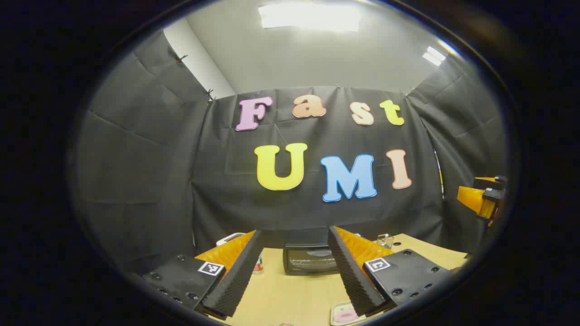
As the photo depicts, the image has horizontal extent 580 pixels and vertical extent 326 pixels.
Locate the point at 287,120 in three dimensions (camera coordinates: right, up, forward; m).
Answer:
(-0.021, 0.389, 1.054)

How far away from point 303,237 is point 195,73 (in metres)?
2.336

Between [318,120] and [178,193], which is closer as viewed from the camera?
[178,193]

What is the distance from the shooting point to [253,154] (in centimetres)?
98.2

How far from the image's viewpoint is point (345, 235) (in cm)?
11.8

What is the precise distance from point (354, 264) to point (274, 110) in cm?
120.4

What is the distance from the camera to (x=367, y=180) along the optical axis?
0.859m

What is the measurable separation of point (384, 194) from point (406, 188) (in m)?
0.218

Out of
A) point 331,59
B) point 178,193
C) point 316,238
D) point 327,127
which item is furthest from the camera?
point 331,59

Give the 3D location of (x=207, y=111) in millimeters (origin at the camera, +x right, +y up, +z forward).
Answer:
(-793, 589, 1123)

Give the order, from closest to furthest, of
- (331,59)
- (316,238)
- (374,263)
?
(374,263) < (316,238) < (331,59)

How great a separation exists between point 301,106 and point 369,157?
0.687 m

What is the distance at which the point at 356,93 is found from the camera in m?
1.085

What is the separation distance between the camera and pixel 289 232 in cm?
82.0

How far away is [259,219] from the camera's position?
856 millimetres

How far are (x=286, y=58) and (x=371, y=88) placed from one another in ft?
4.989

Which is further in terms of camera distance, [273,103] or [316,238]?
[273,103]

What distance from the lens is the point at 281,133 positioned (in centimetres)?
102.2

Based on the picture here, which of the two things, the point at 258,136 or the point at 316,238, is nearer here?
the point at 316,238

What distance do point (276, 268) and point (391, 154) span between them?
1125mm

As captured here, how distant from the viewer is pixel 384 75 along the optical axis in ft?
5.304

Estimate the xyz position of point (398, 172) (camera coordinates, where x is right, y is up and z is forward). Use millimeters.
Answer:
(792, -55, 845)

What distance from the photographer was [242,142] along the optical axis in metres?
1.026
